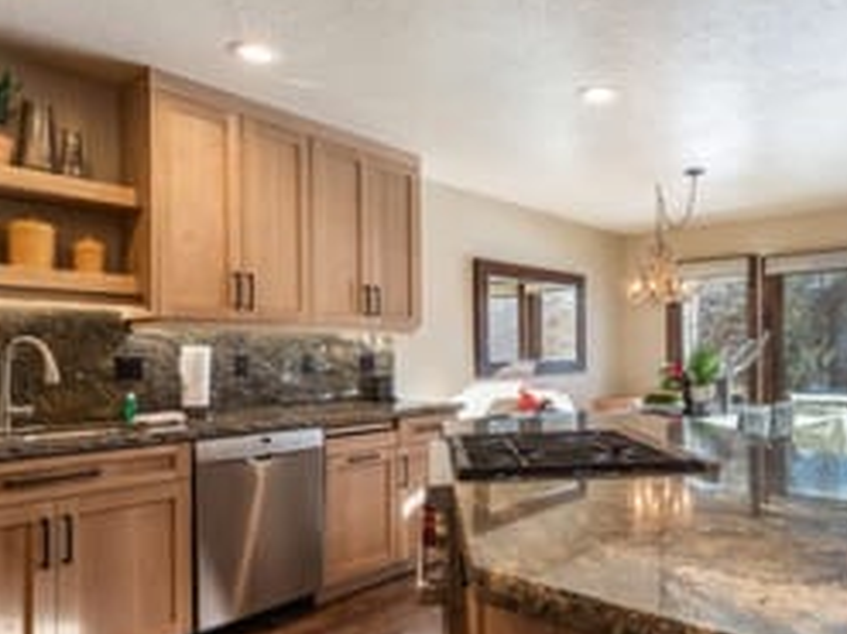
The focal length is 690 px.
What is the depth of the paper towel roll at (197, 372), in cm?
317.6
